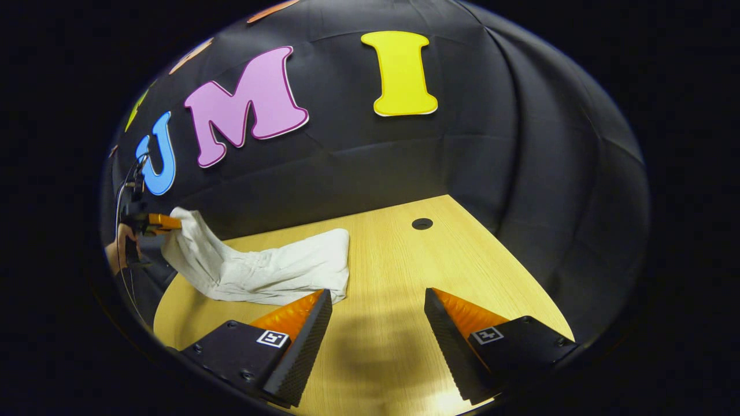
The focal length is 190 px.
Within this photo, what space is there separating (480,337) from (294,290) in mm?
341

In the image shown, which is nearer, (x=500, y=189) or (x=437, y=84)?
(x=437, y=84)

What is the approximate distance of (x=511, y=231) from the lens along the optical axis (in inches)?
19.69

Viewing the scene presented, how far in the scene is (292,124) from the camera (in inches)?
14.65

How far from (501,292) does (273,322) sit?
1.065 ft

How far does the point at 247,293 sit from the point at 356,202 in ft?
1.373

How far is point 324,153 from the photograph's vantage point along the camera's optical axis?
1.441ft

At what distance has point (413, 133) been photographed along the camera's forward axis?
1.456ft

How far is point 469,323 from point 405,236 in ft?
1.205

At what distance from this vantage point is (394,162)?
490mm

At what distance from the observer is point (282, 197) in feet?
1.632

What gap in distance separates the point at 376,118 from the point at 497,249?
1.466 feet

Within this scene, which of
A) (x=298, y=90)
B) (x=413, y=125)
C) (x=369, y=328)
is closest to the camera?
(x=369, y=328)

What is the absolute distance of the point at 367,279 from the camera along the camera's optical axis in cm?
34.3

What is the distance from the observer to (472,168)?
1.671ft

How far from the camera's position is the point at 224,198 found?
44.9 centimetres

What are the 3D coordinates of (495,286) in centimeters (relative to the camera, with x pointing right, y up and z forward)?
(21.4, -14.6, 24.4)

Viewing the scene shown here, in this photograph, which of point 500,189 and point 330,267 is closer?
point 330,267

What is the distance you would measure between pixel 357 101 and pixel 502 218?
60.6 cm

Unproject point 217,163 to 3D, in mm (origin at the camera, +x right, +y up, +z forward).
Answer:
(-435, 157, 370)

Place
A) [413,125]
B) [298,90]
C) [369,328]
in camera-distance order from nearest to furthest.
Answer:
[369,328], [298,90], [413,125]

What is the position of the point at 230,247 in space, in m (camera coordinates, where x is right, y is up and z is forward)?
(-0.531, -0.147, 0.540)

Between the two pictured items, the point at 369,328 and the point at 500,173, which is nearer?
the point at 369,328
